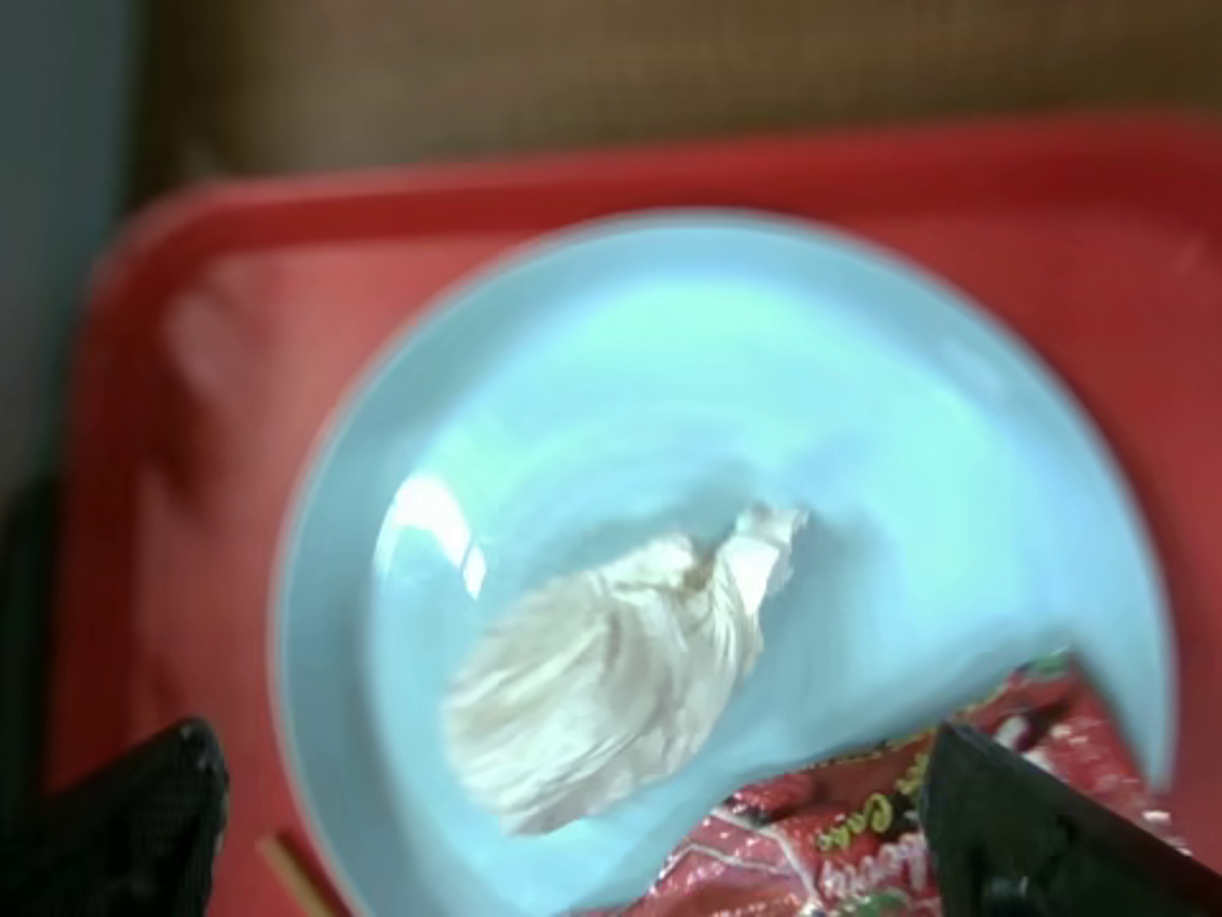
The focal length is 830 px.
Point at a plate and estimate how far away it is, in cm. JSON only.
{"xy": [701, 360], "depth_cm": 18.4}
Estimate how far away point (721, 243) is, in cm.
17.0
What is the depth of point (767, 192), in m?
0.18
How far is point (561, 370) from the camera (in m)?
0.19
